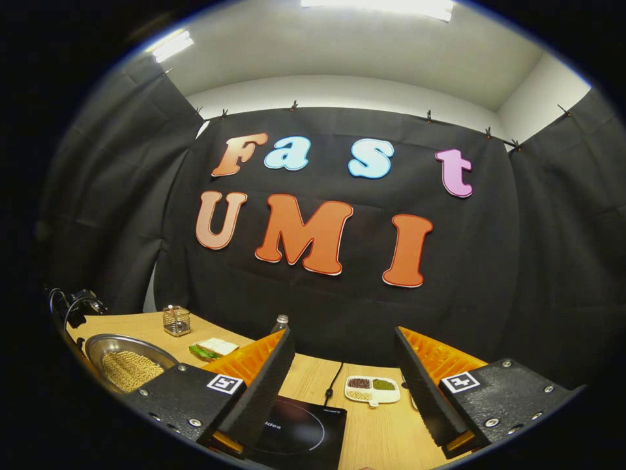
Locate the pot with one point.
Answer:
(126, 365)

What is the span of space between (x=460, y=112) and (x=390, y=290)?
1.958 m

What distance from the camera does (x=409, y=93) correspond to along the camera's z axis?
1306 millimetres

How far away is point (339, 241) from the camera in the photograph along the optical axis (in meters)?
0.756

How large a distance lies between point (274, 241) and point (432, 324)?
71.6cm

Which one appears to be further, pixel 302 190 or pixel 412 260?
pixel 302 190

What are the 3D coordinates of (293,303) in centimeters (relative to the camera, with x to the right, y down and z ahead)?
(-7.9, 29.3, 76.1)

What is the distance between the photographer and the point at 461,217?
67.5 centimetres

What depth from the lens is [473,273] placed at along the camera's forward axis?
617mm

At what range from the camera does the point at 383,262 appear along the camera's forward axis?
0.716 metres

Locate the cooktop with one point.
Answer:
(302, 427)

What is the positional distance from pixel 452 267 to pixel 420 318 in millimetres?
253

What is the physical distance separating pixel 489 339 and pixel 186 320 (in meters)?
1.242

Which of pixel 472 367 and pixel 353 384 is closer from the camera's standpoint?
pixel 472 367

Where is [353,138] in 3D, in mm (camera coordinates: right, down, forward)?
(171, -499, 850)

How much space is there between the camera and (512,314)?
20.06 inches

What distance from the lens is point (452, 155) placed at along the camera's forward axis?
73.4cm

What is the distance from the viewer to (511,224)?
595 mm

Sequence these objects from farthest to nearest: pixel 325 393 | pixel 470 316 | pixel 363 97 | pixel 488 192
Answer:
1. pixel 363 97
2. pixel 488 192
3. pixel 470 316
4. pixel 325 393
